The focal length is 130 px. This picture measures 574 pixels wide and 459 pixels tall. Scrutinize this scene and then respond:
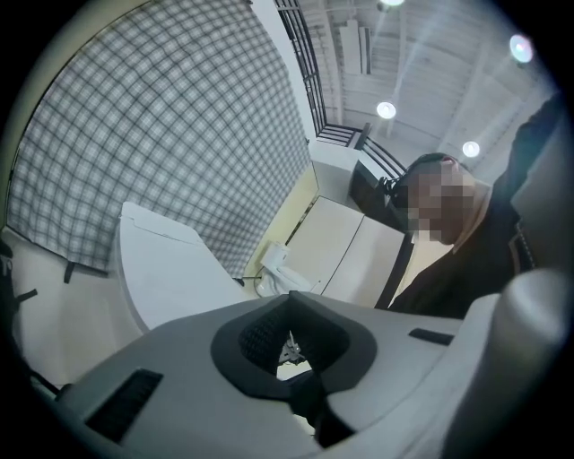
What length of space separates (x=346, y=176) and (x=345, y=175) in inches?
1.15

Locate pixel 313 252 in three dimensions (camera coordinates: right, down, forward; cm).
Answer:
(41.6, 38.0, 212.6)

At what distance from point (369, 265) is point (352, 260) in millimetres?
277

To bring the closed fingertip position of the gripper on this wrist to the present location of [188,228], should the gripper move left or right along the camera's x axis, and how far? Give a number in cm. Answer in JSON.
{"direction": "left", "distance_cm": 53.8}

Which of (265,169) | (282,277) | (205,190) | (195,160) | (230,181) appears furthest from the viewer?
(282,277)

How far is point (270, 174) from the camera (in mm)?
1190

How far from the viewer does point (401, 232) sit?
187.1 cm

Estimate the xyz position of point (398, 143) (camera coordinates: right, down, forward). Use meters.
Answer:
(3.292, -2.514, 2.964)

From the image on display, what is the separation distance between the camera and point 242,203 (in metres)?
1.08

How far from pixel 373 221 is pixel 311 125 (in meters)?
2.46

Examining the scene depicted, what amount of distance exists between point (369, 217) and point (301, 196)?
3.995 ft

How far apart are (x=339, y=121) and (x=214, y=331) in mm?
4991

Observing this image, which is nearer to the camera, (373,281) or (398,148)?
(373,281)

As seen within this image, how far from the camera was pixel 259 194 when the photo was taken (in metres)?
1.20

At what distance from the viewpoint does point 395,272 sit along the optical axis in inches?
66.81

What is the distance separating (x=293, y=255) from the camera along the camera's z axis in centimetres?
219.1

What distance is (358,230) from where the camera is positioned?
206.7 cm

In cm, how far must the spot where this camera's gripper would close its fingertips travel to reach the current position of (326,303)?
3.2

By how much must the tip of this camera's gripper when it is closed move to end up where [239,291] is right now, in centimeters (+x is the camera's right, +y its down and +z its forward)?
(-19.1, 19.2, 37.3)

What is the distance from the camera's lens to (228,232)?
1093mm

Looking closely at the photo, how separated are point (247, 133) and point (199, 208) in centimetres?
59.1

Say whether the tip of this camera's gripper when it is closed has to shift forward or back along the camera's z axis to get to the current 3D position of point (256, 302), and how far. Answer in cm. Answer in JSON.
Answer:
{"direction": "back", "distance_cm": 1.9}

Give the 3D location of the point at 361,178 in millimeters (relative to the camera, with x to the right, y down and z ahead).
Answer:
(1623, -1087, 2654)

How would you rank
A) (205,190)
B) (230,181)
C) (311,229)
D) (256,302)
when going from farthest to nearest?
(311,229)
(230,181)
(205,190)
(256,302)

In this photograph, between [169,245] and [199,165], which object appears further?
[199,165]

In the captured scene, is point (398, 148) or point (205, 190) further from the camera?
point (398, 148)

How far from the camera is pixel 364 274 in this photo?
181.3cm
